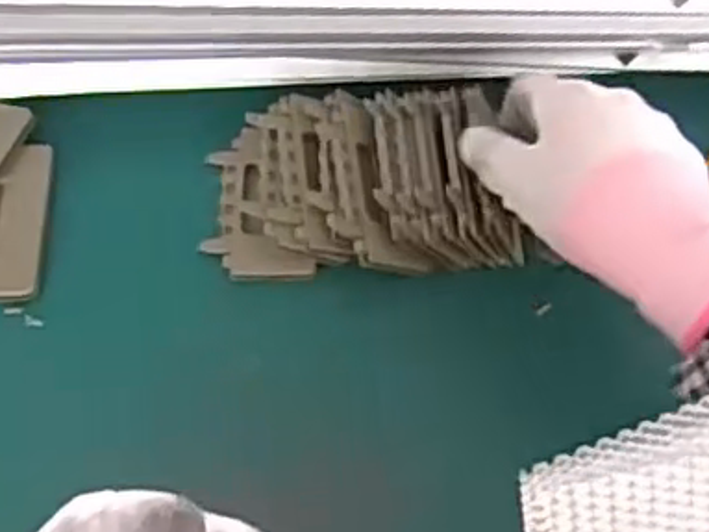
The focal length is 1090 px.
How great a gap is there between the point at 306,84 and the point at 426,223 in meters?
0.106

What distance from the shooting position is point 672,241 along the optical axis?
1.384ft

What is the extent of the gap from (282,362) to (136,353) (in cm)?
6.9

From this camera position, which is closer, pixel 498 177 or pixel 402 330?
pixel 498 177

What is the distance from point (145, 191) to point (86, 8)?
9.4 centimetres

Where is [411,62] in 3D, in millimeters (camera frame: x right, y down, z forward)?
(29, -104, 553)

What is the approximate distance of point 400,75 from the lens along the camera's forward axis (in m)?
0.555

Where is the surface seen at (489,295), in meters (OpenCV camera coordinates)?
(0.066, 0.014, 0.534)

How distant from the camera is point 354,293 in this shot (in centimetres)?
53.2

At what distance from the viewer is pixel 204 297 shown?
0.529 meters

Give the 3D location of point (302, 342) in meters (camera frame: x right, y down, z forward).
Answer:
(-0.025, 0.036, 0.525)

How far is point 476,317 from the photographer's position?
1.748 ft

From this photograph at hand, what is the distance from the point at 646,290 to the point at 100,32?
29.0 cm

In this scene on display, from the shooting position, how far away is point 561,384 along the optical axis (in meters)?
0.525

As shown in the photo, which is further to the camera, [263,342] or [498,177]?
[263,342]

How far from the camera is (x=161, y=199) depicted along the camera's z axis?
54.8 cm

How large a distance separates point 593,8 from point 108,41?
0.242 meters

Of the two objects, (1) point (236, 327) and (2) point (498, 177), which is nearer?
(2) point (498, 177)

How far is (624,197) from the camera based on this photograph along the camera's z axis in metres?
0.436

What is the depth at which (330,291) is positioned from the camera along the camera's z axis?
0.532 m

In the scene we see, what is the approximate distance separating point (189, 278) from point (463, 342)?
13.6 centimetres
